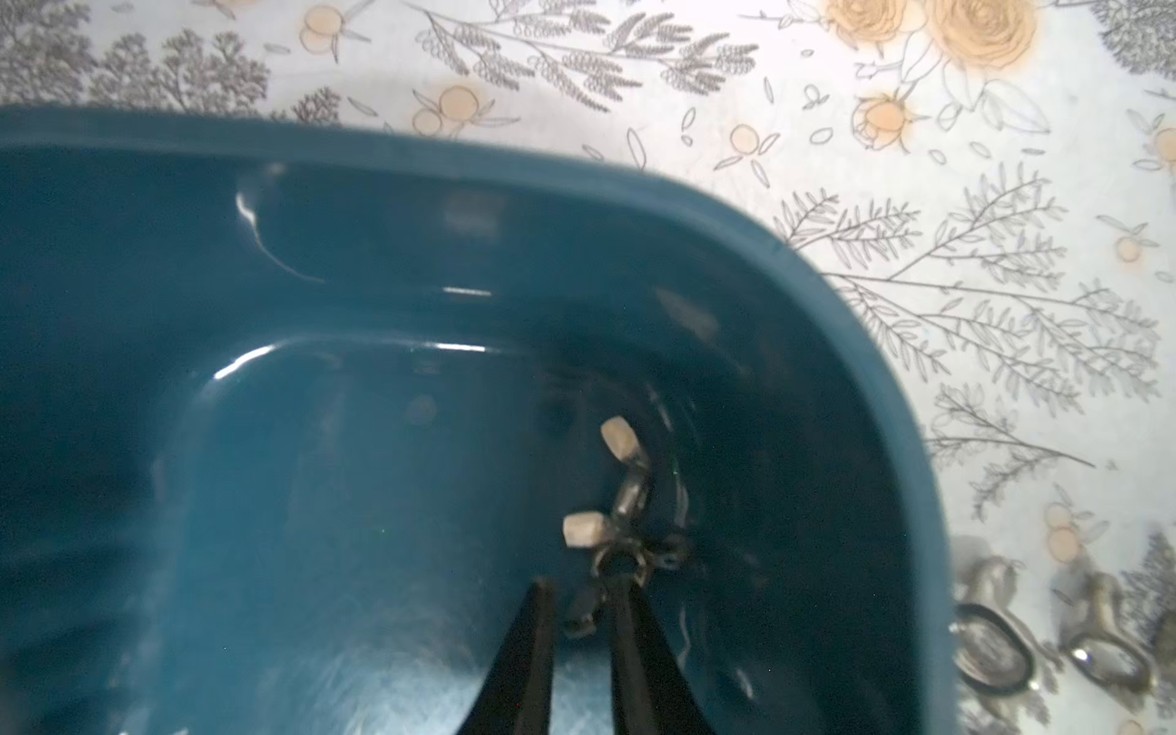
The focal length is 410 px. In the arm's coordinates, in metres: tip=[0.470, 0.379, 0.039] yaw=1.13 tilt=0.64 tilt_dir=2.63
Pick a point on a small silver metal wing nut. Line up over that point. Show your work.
Small silver metal wing nut: pixel (627, 493)
Going straight down, the gripper lands at: (582, 585)
Error right in the image ~ 0.012 m
Error up in the image ~ 0.022 m
Image right, in the arm's axes = (cos(yaw), sin(yaw)) = (cos(1.13), sin(1.13)) = (0.427, 0.904)
Image up, in the arm's axes = (-sin(yaw), cos(yaw)) = (-0.904, 0.427)
Move = error right * image right + error up * image up = 0.012 * (0.427, 0.904) + 0.022 * (-0.904, 0.427) = (-0.015, 0.020) m
Target = tip + move = (0.470, 0.379) + (-0.015, 0.020) = (0.455, 0.399) m
Length of the move = sqrt((-0.015)**2 + 0.020**2) = 0.025 m
Lined up before moving (within 0.02 m)? 0.025 >= 0.02, so no
